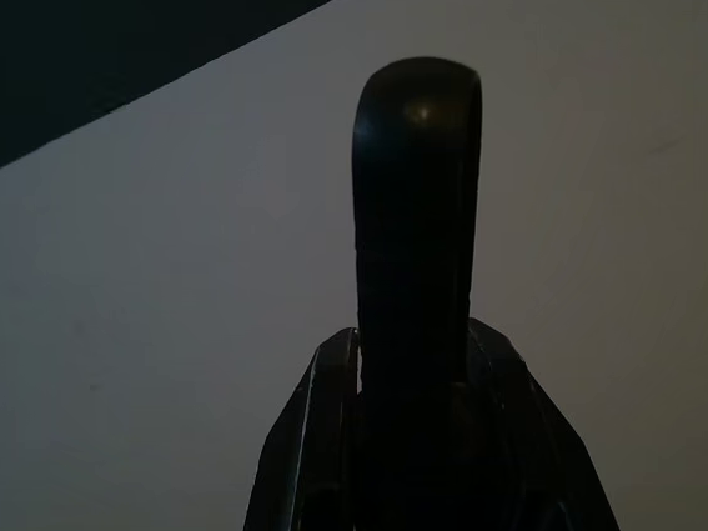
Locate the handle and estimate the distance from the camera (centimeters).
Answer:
(416, 204), 6.4 centimeters

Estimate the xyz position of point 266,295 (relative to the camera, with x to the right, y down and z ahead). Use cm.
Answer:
(-8.1, 2.7, 47.6)

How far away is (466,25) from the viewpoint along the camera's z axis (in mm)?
352

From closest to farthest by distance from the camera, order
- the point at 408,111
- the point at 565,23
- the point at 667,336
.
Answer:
the point at 408,111
the point at 565,23
the point at 667,336

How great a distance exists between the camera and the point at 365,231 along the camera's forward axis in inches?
2.67

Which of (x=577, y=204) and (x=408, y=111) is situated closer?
(x=408, y=111)

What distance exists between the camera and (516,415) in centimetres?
7.3

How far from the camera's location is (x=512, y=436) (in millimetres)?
71

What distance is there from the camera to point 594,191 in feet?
1.233

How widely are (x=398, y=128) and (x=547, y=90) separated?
1.114 feet

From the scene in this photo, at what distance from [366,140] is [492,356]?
1.65 inches

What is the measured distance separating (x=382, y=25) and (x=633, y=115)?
190mm

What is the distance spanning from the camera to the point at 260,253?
46.1 cm

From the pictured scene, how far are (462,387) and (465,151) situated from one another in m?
0.035

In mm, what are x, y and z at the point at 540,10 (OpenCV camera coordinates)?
(127, -174, 338)

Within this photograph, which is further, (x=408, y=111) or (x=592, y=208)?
(x=592, y=208)

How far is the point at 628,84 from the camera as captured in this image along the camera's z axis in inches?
13.50

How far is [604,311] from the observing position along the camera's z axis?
1.338 feet
